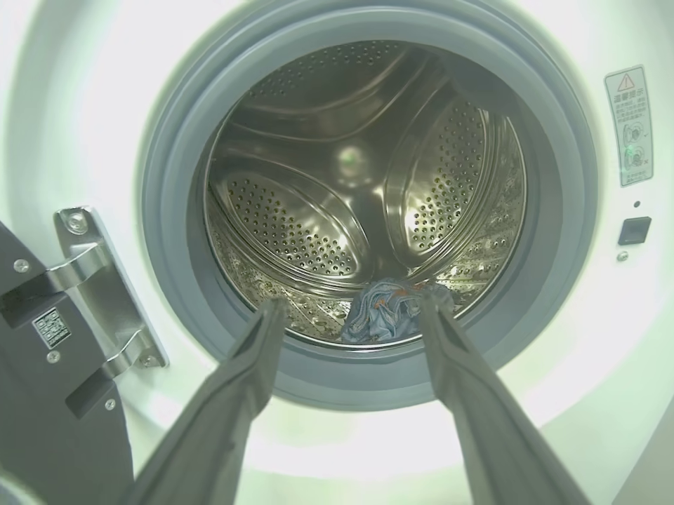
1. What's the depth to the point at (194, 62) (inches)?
7.5 inches
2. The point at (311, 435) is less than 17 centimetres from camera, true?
no
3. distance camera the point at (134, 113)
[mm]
202 millimetres
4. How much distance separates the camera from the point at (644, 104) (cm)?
20.3 centimetres
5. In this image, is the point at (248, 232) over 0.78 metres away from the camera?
no
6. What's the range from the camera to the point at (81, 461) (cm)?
21.9 centimetres
